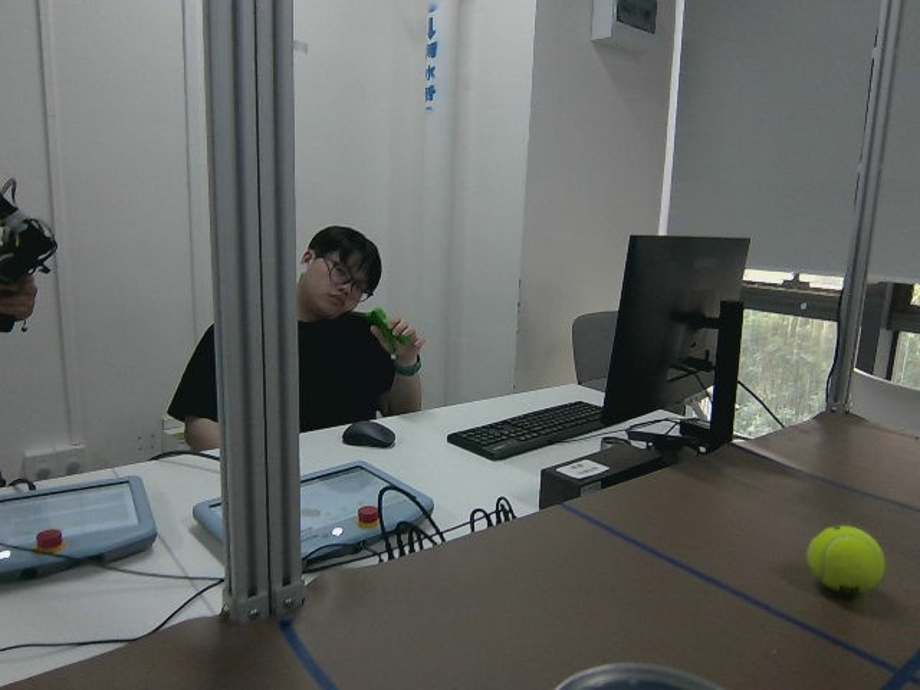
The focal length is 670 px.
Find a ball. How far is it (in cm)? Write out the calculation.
Position in the image: (844, 554)
Edge pixels: (822, 584), (870, 536)
Apparent size = √((870 − 822)² + (584 − 536)²) = 68 px
Actual size ≈ 6.7 cm
Depth = focal length × actual size ÷ apparent size = 670 × 6.7 ÷ 68 = 66.0 cm
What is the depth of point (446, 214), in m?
2.675
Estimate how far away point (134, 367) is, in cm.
231.1
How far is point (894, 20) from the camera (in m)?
1.159
